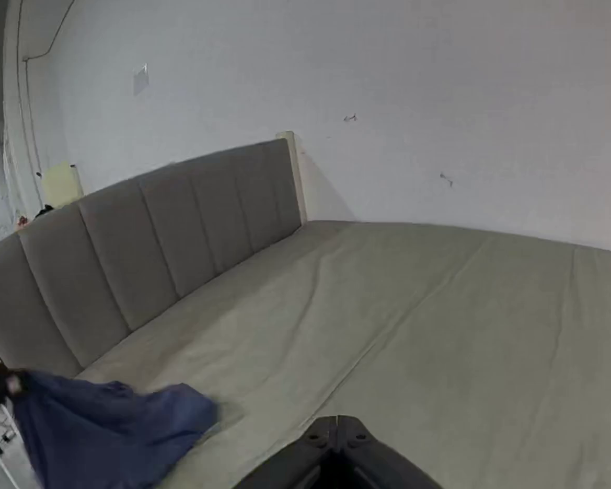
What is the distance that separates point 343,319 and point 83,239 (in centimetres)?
60.7

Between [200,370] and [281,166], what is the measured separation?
0.823 meters

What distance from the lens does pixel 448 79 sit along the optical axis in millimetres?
780

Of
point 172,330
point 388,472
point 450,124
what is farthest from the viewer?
point 450,124

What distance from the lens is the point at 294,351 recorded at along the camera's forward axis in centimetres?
48.8

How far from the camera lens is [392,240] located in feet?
2.937

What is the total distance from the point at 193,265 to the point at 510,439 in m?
0.832

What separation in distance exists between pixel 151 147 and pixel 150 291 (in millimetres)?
1484

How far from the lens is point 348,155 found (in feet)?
3.555

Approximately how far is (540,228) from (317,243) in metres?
0.750

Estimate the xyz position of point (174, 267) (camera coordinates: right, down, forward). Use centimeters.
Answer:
(-36.1, 5.3, 77.3)

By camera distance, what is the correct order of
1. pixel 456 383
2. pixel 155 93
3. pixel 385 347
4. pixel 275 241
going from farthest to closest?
pixel 155 93
pixel 275 241
pixel 385 347
pixel 456 383

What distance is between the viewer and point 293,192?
118.2 cm

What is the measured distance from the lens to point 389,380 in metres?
0.388

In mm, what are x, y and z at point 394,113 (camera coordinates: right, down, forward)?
(286, -454, 926)

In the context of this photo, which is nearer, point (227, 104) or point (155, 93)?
point (227, 104)

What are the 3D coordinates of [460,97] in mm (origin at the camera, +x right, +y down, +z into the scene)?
(462, -480, 782)

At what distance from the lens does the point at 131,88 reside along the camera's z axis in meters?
1.682

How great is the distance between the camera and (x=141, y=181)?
2.241 feet

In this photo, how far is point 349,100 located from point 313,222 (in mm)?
506

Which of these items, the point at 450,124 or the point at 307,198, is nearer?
the point at 450,124

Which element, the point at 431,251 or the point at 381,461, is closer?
the point at 381,461

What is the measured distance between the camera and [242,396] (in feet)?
1.341
